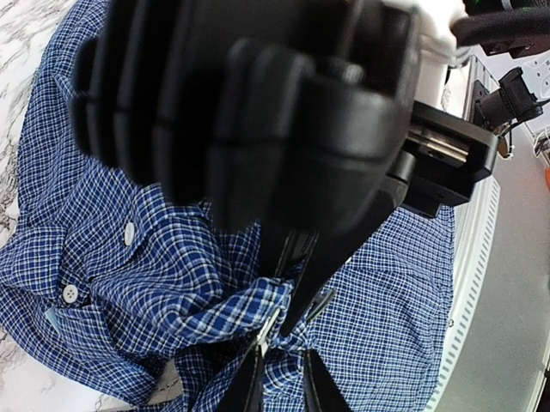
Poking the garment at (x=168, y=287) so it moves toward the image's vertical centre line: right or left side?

left

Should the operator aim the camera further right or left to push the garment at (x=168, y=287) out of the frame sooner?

right

